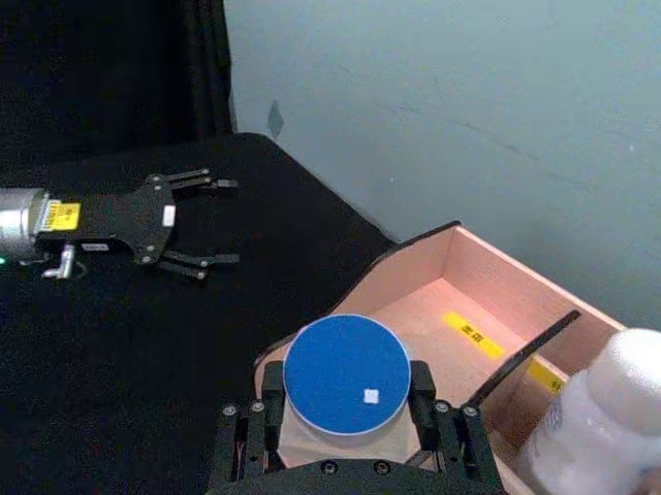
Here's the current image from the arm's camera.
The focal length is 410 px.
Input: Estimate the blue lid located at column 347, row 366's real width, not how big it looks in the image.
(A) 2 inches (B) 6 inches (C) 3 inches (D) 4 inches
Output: A
